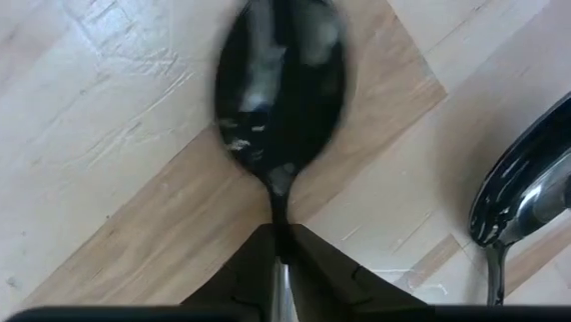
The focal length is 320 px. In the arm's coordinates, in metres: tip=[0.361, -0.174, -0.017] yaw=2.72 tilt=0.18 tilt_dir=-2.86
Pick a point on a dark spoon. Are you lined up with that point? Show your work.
Dark spoon: at (523, 198)
Going straight down, the gripper lands at: (283, 239)
Offset right in the image ≈ 0.070 m
Offset up in the image ≈ 0.017 m
Image right, in the arm's axes = (cos(yaw), sin(yaw)) = (cos(2.72), sin(2.72)) = (-0.912, 0.409)
Image up, in the arm's axes = (-sin(yaw), cos(yaw)) = (-0.409, -0.912)
Move = offset right × image right + offset up × image up = 0.070 × (-0.912, 0.409) + 0.017 × (-0.409, -0.912) = (-0.071, 0.013) m
Target = tip + move = (0.361, -0.174) + (-0.071, 0.013) = (0.290, -0.161) m
Length of the move = √((-0.071)² + 0.013²) = 0.072 m
Lined up (within 0.02 m)? 0.072 ≥ 0.02, so no
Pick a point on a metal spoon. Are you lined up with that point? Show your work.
Metal spoon: at (282, 71)
Going straight down, the gripper lands at: (283, 239)
Offset right in the image ≈ -0.005 m
Offset up in the image ≈ 0.053 m
Image right, in the arm's axes = (cos(yaw), sin(yaw)) = (cos(2.72), sin(2.72)) = (-0.912, 0.409)
Image up, in the arm's axes = (-sin(yaw), cos(yaw)) = (-0.409, -0.912)
Move = offset right × image right + offset up × image up = -0.005 × (-0.912, 0.409) + 0.053 × (-0.409, -0.912) = (-0.017, -0.050) m
Target = tip + move = (0.361, -0.174) + (-0.017, -0.050) = (0.344, -0.224) m
Length of the move = √((-0.017)² + (-0.050)²) = 0.053 m
Lined up (within 0.02 m)? 0.053 ≥ 0.02, so no
